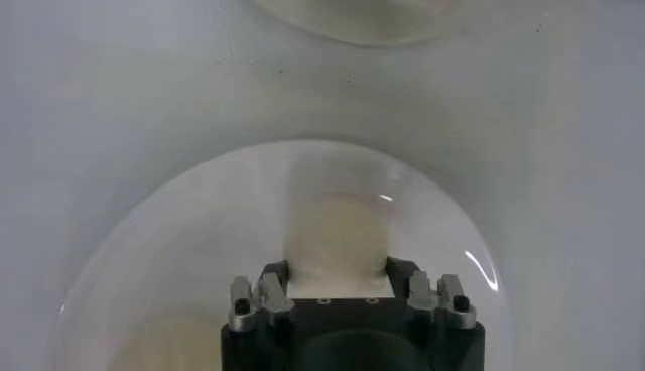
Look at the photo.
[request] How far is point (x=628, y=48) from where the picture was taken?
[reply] Around 12.1 inches.
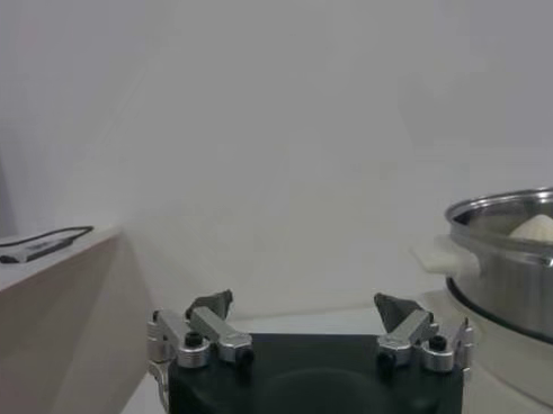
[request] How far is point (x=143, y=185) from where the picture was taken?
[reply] Around 26.9 inches.
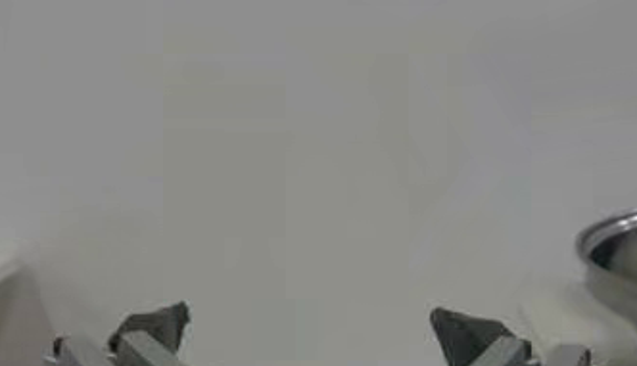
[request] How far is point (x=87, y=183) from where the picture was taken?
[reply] Around 26.4 inches.
